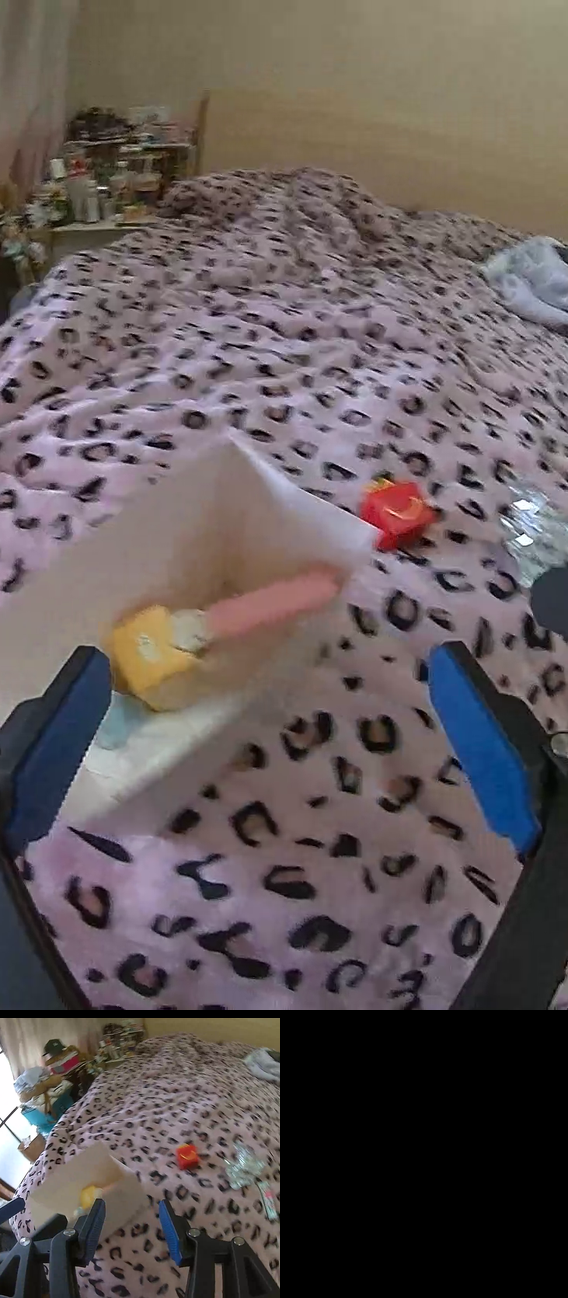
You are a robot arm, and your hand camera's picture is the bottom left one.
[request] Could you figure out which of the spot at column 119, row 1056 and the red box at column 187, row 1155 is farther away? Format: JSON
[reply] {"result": "spot at column 119, row 1056"}
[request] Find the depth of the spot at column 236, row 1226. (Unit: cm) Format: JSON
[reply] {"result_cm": 27.9}
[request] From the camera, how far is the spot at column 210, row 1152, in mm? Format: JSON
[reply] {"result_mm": 413}
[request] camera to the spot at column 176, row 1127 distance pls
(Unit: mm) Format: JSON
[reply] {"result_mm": 489}
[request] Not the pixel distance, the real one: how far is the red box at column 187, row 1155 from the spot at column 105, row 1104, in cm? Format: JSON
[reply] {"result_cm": 47.7}
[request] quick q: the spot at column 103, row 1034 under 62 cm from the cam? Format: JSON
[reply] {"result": false}
